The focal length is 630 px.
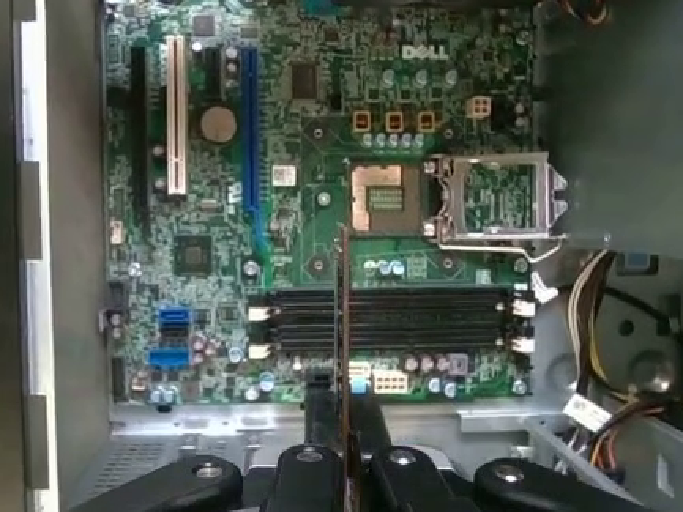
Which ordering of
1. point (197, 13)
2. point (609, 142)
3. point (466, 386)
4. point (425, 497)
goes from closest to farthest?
point (425, 497) → point (609, 142) → point (197, 13) → point (466, 386)

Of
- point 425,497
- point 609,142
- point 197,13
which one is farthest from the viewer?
point 197,13

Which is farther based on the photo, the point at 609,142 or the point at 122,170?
the point at 122,170

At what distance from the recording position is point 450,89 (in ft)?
1.186

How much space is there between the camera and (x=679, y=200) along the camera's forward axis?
25.4 centimetres

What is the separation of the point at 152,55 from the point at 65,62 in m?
0.063

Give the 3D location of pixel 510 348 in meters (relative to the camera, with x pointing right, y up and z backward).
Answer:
(0.098, -0.054, -0.373)

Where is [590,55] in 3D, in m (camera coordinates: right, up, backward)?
(0.125, 0.101, -0.320)

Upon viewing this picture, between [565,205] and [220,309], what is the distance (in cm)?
19.9

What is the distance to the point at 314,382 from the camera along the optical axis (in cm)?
35.2

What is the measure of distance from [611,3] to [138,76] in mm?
242

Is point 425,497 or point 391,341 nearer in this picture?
point 425,497

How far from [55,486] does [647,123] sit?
27.2 cm

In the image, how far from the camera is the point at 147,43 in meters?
0.340

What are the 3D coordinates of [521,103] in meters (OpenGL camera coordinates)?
(0.104, 0.089, -0.366)

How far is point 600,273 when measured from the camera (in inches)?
14.61

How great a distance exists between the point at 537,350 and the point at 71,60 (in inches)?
12.17

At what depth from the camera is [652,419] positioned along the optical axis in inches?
13.52

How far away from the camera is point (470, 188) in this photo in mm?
367

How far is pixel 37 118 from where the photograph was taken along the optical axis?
0.641ft

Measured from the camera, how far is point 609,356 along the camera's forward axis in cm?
39.4

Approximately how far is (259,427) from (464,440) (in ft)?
0.417
